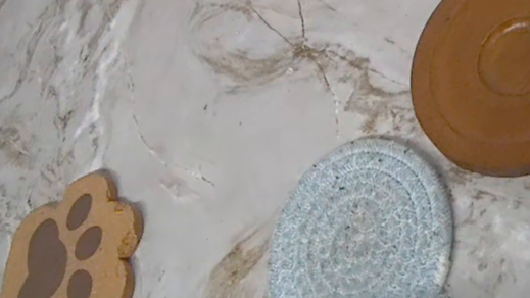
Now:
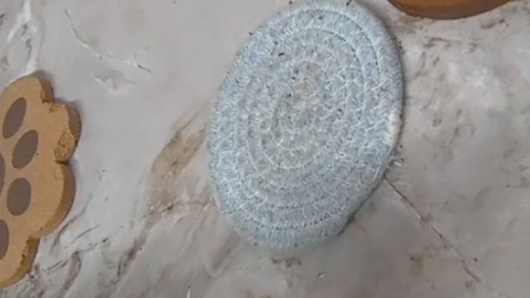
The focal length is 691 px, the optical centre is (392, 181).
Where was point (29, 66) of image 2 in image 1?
[94, 163]
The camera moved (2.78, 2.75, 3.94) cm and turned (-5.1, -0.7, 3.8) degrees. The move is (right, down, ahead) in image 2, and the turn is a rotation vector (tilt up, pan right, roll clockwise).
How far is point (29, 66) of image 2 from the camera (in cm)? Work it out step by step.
Same point in image 1: (94, 163)
Lens distortion: small, but non-square pixels can throw off triangulation
Depth by eye ≈ 42.8 cm
